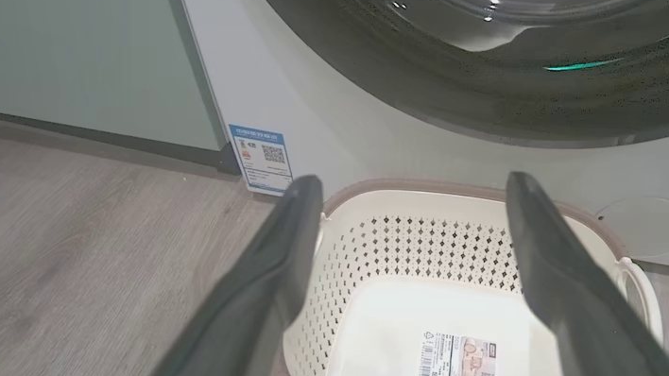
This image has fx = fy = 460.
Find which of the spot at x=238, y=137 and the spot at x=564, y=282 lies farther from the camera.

the spot at x=238, y=137

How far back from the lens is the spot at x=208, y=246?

68 cm

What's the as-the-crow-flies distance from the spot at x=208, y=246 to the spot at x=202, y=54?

27 cm

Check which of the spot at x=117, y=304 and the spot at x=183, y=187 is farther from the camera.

the spot at x=183, y=187

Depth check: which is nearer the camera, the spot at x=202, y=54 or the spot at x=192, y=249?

the spot at x=202, y=54

